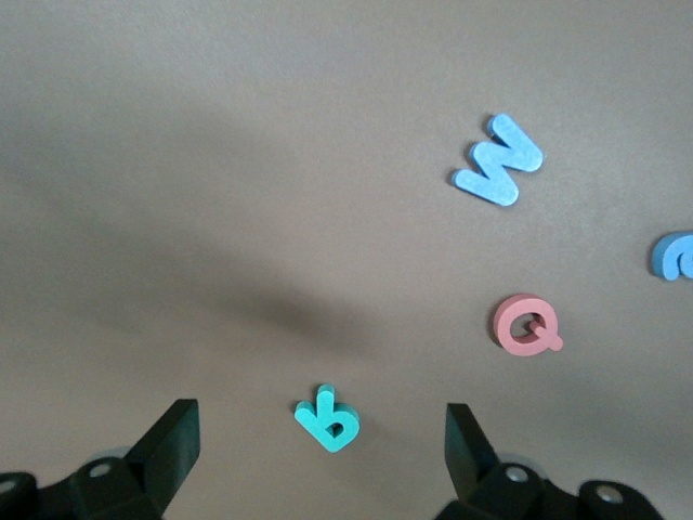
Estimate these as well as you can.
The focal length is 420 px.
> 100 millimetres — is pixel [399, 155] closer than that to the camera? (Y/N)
N
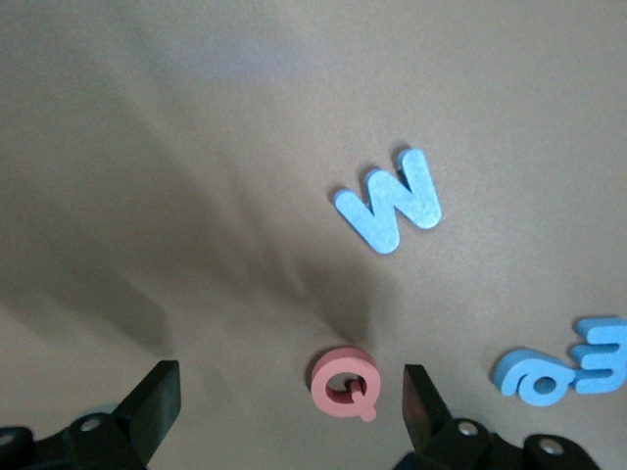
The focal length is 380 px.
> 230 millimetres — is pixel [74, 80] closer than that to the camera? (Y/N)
Y
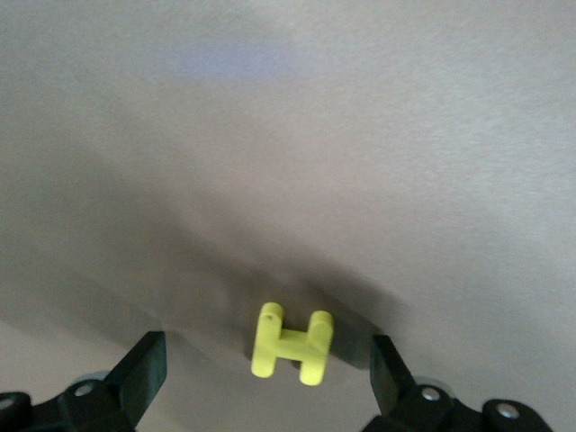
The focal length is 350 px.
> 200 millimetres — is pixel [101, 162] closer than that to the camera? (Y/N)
Y
